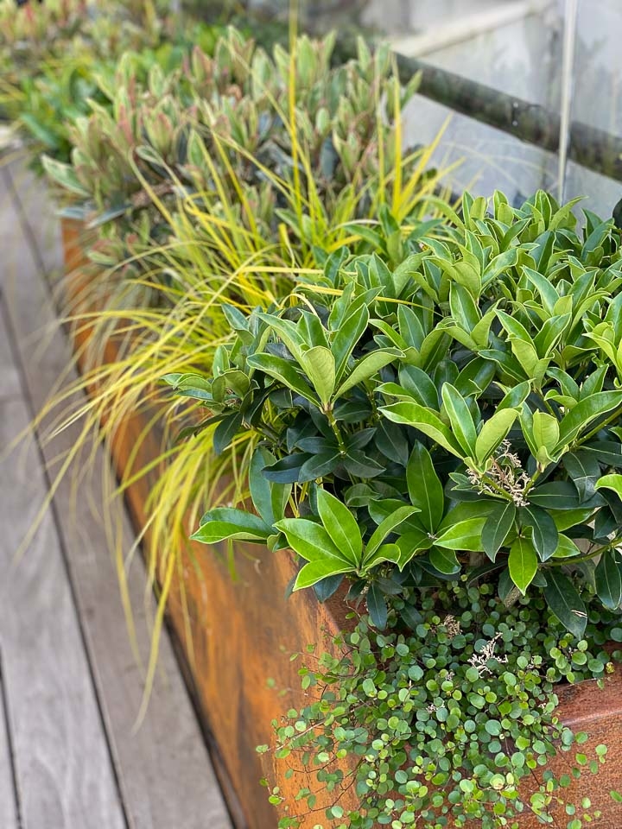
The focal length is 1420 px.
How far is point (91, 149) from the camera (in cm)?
181.3
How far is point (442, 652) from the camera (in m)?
1.27
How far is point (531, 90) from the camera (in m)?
1.82
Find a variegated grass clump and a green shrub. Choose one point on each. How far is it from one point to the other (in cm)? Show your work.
Variegated grass clump: pixel (228, 235), depth: about 178.5 cm
Green shrub: pixel (230, 130), depth: about 176.6 cm
Difference across the image: about 12.8 cm
Depth difference = 178.5 - 176.6 = 1.9 cm
Distance = sqrt(difference across the image^2 + depth difference^2) = sqrt(12.8^2 + 1.9^2) = 12.9 cm
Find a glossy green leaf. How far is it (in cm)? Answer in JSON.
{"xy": [425, 487], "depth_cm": 127.0}
